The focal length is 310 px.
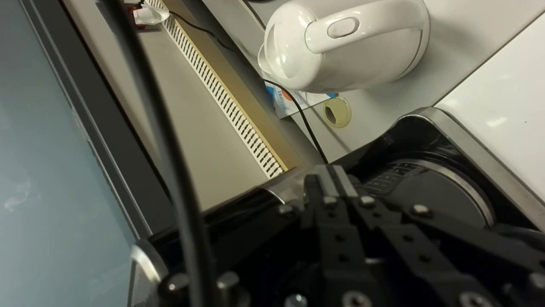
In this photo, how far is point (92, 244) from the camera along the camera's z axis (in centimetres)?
55.7

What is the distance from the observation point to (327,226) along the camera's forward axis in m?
0.105

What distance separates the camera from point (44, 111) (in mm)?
661

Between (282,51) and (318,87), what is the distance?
0.213 feet

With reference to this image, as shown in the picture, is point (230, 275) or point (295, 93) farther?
point (295, 93)

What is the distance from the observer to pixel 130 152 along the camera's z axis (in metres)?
0.567

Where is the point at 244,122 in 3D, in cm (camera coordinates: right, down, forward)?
(-6.2, -6.9, 66.6)

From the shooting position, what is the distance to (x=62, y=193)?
0.586 m

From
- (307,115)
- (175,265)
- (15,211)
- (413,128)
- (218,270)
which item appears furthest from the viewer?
(307,115)

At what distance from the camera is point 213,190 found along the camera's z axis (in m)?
0.614

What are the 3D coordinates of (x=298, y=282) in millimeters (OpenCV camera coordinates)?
(7, 37, 90)

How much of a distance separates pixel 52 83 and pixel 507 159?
2.731 feet

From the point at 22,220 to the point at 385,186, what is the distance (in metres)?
0.605

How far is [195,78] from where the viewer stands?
2.506ft

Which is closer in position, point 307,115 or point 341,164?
point 341,164

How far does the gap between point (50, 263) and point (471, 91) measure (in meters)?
0.670

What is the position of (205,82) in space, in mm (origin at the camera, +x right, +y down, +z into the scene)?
(-161, -171, 744)

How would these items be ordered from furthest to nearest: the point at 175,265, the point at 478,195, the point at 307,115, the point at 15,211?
1. the point at 307,115
2. the point at 15,211
3. the point at 478,195
4. the point at 175,265

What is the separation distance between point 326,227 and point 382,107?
512mm

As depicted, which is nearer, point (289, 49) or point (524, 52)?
point (524, 52)

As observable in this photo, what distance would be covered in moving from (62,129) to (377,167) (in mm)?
634

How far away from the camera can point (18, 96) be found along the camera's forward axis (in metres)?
0.664

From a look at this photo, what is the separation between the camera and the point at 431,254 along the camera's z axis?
9.0 centimetres
